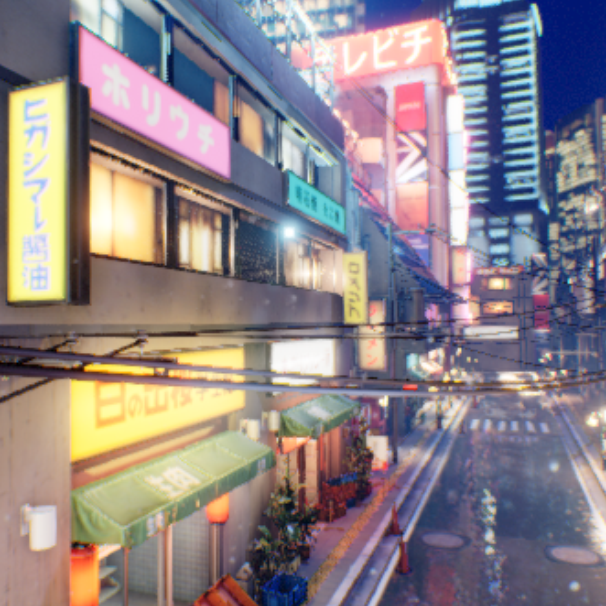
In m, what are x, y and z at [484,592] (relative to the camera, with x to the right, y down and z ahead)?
(3.97, 6.40, 13.32)

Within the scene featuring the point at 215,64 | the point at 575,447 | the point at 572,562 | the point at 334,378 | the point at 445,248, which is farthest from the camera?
the point at 445,248

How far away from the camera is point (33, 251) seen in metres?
6.44

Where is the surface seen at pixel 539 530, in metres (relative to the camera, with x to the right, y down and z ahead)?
(6.71, 6.50, 17.33)

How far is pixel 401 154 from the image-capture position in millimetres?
52799

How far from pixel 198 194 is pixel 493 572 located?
36.8ft

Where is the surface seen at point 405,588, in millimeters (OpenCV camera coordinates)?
(2266, 6433, 13446)

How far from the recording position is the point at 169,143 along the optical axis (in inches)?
382

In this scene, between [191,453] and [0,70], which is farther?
[191,453]

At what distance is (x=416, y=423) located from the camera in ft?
112

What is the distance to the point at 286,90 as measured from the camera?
1557cm

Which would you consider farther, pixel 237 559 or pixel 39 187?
pixel 237 559

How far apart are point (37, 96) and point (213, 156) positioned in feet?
16.1

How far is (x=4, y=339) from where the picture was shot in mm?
6497

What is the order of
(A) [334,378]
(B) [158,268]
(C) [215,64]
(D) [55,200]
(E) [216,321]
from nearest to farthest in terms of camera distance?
(A) [334,378] < (D) [55,200] < (B) [158,268] < (E) [216,321] < (C) [215,64]

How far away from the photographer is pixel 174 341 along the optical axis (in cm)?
997

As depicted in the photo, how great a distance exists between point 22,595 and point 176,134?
7.19 m

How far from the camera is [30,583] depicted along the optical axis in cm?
677

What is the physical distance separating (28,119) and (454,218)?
165ft

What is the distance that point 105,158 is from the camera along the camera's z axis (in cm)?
888

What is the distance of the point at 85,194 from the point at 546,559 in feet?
47.2

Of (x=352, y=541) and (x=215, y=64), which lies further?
(x=352, y=541)

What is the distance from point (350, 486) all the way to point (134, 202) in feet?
40.5
